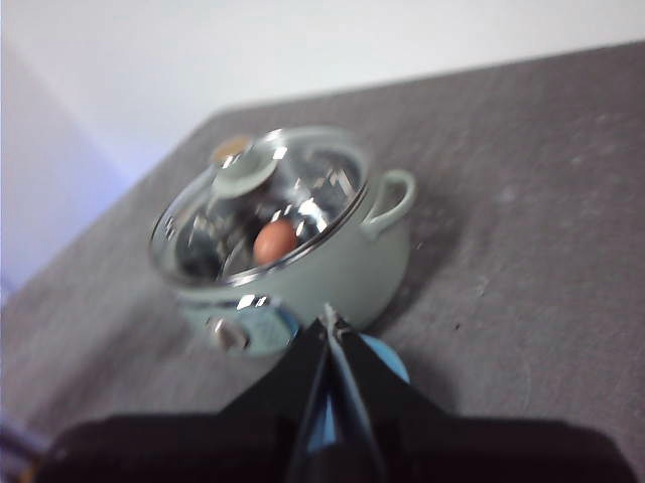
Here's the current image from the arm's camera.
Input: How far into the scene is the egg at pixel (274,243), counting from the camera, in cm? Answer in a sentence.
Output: The distance between the lens and the egg at pixel (274,243) is 47.4 centimeters.
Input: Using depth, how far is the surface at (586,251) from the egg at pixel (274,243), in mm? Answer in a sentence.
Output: The surface at (586,251) and the egg at pixel (274,243) are 299 millimeters apart.
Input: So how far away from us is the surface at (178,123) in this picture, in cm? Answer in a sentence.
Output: Along the camera's viewing axis, the surface at (178,123) is 119.2 centimeters out.
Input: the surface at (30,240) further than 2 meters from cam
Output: No
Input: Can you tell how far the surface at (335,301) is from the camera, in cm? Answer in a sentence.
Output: The distance between the lens and the surface at (335,301) is 38.7 centimeters.
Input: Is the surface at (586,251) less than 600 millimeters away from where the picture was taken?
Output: Yes
